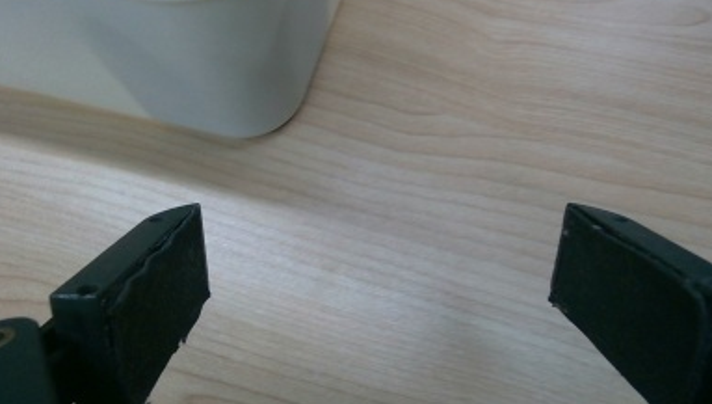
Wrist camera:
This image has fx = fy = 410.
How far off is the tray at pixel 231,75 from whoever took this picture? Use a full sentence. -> The tray at pixel 231,75 sits 5.0 inches from the camera.
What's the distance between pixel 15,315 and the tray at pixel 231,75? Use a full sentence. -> A straight line from pixel 15,315 to the tray at pixel 231,75 would be 4.4 inches long.
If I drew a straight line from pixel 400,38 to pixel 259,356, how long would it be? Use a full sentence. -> The straight-line distance between pixel 400,38 and pixel 259,356 is 5.8 inches.
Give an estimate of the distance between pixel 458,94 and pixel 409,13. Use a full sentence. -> Measured in 3D, the distance from pixel 458,94 to pixel 409,13 is 2.0 inches.
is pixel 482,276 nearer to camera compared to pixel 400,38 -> yes
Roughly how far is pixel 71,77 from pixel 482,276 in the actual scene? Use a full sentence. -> The actual distance between pixel 71,77 and pixel 482,276 is close to 6.7 inches.
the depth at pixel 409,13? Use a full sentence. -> The distance from the camera to pixel 409,13 is 7.5 inches.
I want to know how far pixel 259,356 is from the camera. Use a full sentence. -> The camera is separated from pixel 259,356 by 5.2 inches.
